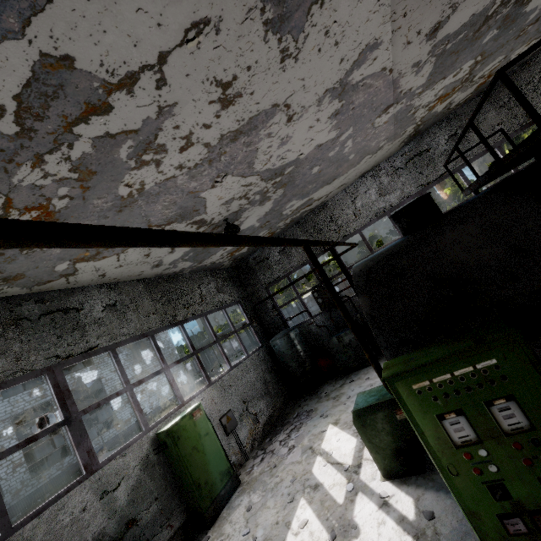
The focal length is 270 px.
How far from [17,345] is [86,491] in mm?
3329

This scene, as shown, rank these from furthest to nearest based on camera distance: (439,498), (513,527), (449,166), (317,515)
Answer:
(449,166), (317,515), (439,498), (513,527)

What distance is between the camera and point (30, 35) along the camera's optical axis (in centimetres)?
244

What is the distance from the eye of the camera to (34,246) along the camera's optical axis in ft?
3.95

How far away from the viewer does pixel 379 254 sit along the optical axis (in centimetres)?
471

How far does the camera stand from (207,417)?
793 cm

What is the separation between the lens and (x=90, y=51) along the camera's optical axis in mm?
2777

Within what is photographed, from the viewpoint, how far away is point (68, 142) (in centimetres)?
354

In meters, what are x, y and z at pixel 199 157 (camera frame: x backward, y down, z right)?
(-5.11, -2.13, -1.35)

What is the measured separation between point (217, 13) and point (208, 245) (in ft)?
9.17

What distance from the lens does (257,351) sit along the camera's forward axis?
12266mm

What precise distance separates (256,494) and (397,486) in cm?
374

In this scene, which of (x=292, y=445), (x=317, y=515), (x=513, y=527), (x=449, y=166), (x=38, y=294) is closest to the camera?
(x=513, y=527)

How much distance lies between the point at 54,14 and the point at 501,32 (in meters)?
9.30

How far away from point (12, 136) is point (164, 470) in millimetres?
7482

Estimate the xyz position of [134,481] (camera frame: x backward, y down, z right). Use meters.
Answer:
(-6.15, 4.80, -3.09)

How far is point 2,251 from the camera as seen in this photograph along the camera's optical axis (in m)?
4.73

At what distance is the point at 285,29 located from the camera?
364cm

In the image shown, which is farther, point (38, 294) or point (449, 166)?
point (449, 166)

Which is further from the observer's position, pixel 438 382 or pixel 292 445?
pixel 292 445

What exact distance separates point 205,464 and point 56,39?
8.66 metres

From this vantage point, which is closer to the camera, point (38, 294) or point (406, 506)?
point (406, 506)

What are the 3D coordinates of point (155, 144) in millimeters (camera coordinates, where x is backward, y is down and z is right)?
(-4297, -2007, -1819)
